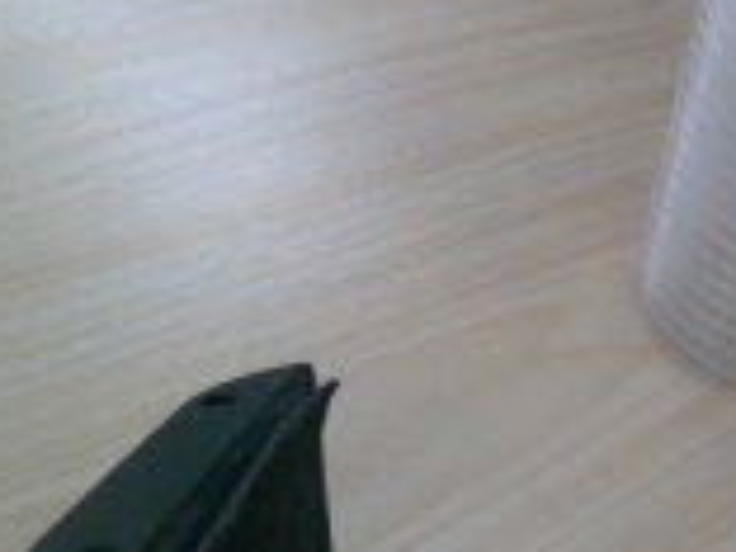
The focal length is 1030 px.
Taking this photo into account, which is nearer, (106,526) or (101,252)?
(106,526)

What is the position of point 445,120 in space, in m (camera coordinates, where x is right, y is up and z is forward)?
(0.023, 0.044, 0.298)

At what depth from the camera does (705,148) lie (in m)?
0.20

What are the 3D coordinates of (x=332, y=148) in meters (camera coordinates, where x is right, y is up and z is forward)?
(-0.008, 0.034, 0.286)

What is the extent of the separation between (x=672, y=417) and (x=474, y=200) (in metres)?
0.09

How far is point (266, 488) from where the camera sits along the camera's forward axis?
8.3 cm

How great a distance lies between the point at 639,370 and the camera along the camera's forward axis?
0.734 feet

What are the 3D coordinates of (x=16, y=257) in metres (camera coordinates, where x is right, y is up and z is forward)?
(-0.076, 0.003, 0.252)

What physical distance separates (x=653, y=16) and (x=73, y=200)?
0.653 ft

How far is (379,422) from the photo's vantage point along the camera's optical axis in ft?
0.70

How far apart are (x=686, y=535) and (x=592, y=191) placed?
11.1cm

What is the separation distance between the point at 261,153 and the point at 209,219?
0.03 m

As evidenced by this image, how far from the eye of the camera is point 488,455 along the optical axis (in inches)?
8.15

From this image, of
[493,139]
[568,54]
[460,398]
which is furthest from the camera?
[568,54]

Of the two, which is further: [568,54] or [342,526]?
[568,54]

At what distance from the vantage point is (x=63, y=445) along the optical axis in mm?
211

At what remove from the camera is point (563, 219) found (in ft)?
0.87

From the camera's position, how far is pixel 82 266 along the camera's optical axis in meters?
0.25

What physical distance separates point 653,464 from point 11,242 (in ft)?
0.50

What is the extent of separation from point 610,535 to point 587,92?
0.16m

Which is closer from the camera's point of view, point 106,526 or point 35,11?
point 106,526

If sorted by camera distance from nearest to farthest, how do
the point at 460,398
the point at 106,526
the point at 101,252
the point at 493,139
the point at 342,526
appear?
the point at 106,526 → the point at 342,526 → the point at 460,398 → the point at 101,252 → the point at 493,139

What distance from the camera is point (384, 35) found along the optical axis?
0.33m
